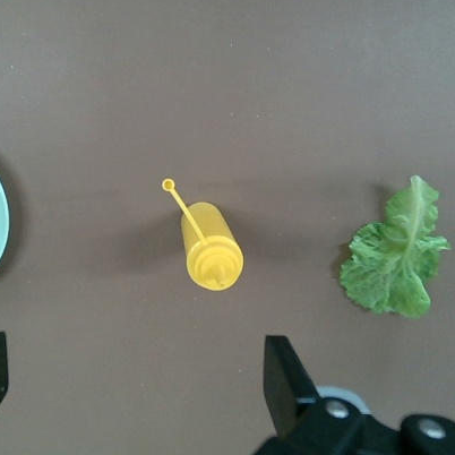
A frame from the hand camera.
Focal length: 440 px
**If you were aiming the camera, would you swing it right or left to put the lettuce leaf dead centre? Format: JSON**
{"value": "right"}

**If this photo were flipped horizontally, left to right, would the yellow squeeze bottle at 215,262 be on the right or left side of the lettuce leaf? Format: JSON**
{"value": "right"}

